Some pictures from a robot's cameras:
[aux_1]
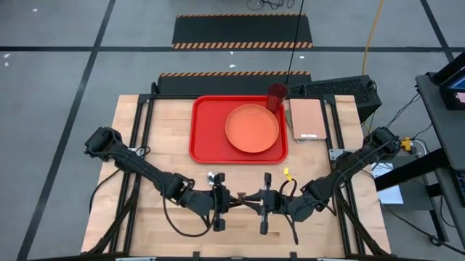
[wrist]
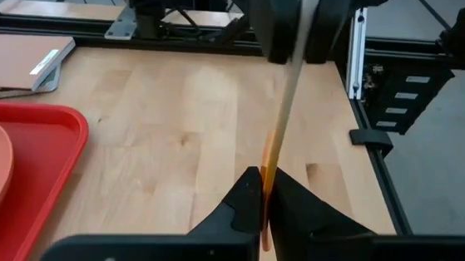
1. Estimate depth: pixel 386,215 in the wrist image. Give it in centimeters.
31.6 centimeters.
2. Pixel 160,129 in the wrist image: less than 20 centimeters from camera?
No.
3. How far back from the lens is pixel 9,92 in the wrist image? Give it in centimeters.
41.7 centimeters, roughly.
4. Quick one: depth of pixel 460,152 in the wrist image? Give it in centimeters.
Roughly 143.7 centimeters from the viewpoint.
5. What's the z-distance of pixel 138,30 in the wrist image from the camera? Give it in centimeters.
About 53.8 centimeters.
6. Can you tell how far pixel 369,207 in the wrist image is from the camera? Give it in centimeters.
The camera is 32.2 centimeters from pixel 369,207 in the wrist image.
